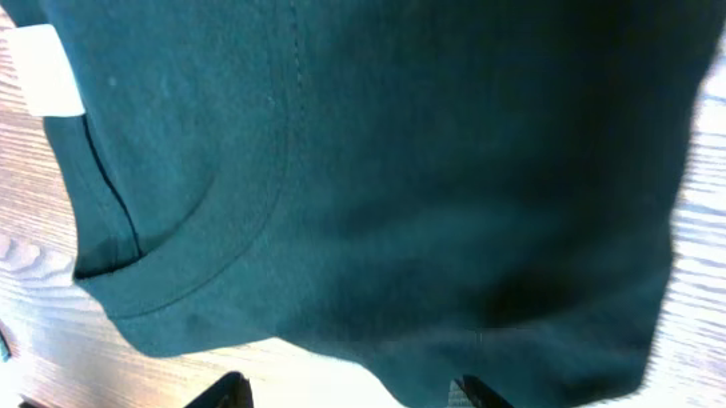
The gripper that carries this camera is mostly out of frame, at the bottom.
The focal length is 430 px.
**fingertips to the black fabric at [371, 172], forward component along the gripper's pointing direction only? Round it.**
0.08 m.

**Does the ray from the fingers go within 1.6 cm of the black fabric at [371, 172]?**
No.

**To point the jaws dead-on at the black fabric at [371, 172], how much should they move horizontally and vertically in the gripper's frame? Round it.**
Right 0.01 m, up 0.03 m.

